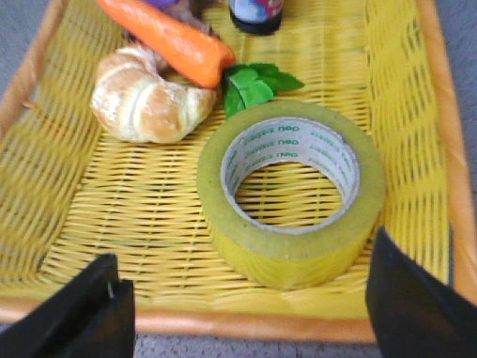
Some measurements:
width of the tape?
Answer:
4.3 in
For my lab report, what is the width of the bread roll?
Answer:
2.1 in
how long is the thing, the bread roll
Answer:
3.3 in
